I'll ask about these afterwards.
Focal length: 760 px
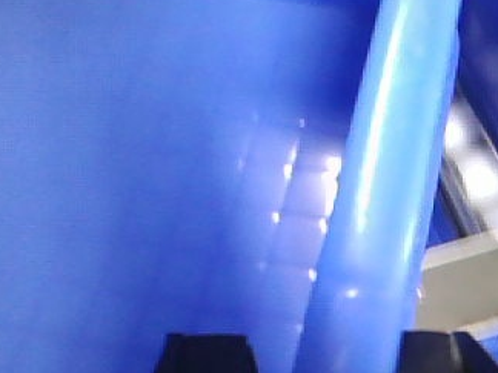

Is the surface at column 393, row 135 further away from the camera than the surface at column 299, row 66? no
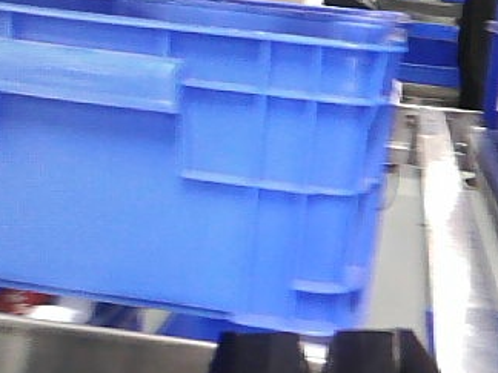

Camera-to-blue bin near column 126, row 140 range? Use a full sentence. Along the camera's viewing axis, the blue bin near column 126, row 140 is 404 millimeters out.
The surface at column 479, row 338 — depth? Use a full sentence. The camera sees the surface at column 479, row 338 at a depth of 477 millimeters.
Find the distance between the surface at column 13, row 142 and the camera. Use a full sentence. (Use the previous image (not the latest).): The surface at column 13, row 142 is at a depth of 338 millimeters.
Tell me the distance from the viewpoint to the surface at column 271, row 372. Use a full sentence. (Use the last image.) The camera is separated from the surface at column 271, row 372 by 100 millimeters.
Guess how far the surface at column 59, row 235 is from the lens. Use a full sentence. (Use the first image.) The distance between the lens and the surface at column 59, row 235 is 312 millimeters.
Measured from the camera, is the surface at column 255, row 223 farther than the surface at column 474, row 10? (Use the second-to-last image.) no
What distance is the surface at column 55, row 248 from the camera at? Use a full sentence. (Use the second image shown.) Relative to the camera, the surface at column 55, row 248 sits at a depth of 435 millimeters.
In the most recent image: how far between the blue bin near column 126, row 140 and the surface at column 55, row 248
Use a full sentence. Going straight from the blue bin near column 126, row 140 to the surface at column 55, row 248 covers 79 millimeters.
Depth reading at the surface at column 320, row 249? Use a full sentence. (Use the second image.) Relative to the camera, the surface at column 320, row 249 sits at a depth of 412 millimeters.
